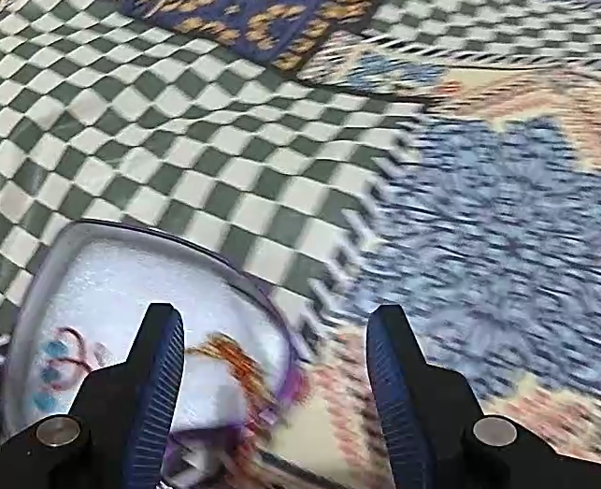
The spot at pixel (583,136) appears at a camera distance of 24.3cm.
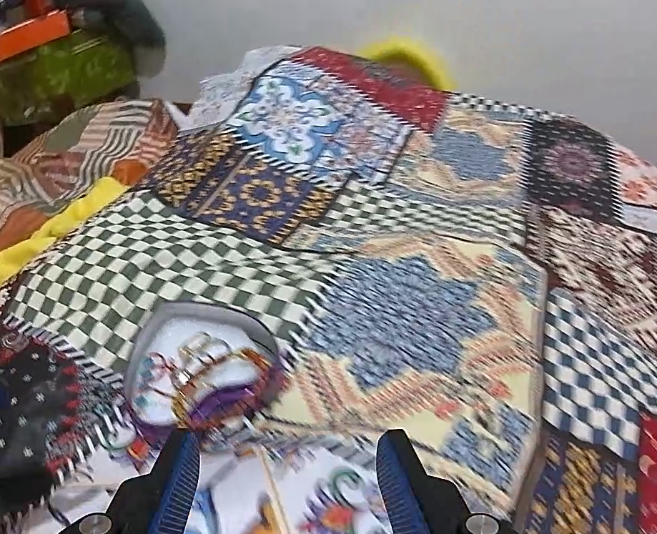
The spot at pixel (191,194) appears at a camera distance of 45.4cm.
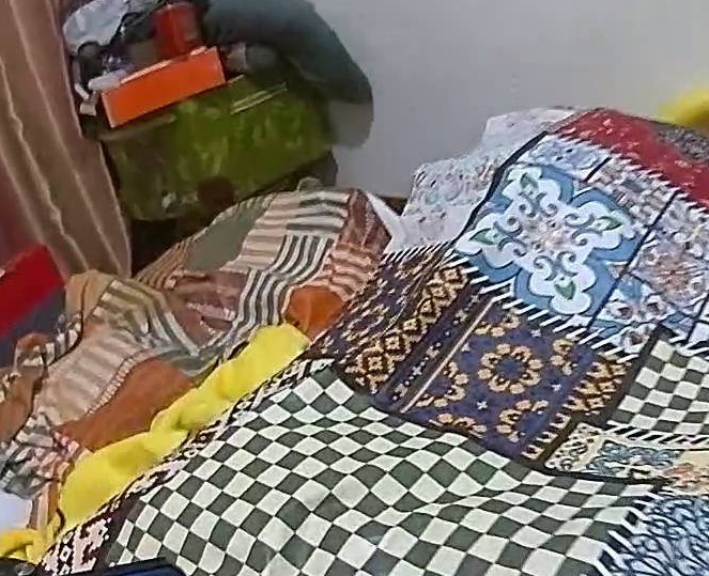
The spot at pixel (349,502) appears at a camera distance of 33.7cm.
